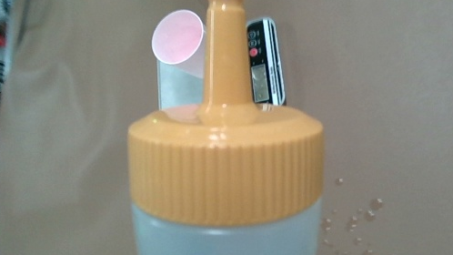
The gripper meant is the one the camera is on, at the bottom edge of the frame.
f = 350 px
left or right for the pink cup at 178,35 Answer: Left, I think.
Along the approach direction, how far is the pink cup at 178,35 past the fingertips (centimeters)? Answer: Roughly 31.4 centimeters ahead of the tips.
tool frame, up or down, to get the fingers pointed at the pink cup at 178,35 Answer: Shift up.
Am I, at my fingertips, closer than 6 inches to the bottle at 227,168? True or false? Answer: true
